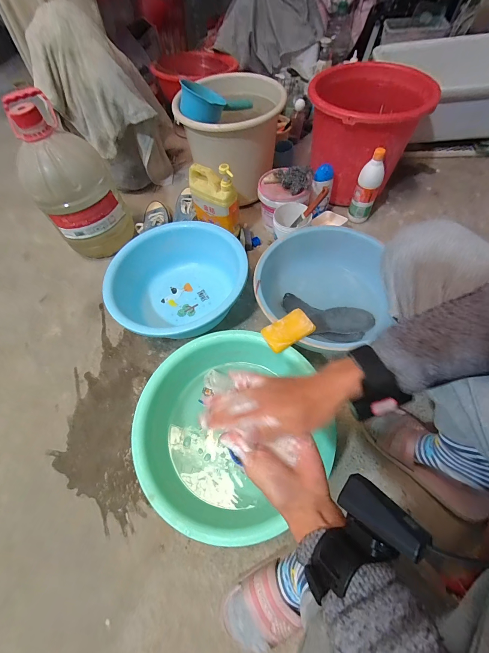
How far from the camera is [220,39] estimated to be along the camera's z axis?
1239mm

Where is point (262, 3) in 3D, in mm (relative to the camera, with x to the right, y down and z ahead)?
(68, -1285, 1101)

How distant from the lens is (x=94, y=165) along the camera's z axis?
75.8 centimetres

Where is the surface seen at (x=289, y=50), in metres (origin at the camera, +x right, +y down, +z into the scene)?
(0.187, -1.154, 1.162)

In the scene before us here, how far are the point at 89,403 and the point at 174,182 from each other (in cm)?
87.8

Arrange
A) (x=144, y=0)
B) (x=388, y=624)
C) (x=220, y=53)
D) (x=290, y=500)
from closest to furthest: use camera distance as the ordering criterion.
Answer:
(x=388, y=624) < (x=290, y=500) < (x=220, y=53) < (x=144, y=0)

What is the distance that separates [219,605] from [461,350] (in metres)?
0.569

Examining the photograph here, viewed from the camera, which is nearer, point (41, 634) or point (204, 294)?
point (41, 634)

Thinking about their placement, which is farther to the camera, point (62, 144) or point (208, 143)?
point (208, 143)

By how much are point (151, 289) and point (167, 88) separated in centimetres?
92.1

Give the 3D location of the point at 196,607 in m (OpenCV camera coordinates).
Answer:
(-0.085, 0.493, 0.501)

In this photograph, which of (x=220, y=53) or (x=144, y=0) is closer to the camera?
(x=220, y=53)

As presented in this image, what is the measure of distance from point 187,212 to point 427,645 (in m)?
1.013

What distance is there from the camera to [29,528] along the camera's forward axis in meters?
0.568

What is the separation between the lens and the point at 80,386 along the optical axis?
2.344ft

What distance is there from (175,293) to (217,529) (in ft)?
1.939

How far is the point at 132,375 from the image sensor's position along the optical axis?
2.354ft

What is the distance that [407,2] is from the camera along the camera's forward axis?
1.141 meters

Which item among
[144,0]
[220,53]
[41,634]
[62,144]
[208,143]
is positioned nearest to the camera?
[41,634]

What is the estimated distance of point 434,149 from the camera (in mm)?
1074

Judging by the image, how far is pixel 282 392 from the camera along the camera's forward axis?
0.325 metres

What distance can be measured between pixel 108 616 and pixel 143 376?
437 millimetres

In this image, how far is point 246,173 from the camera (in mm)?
886
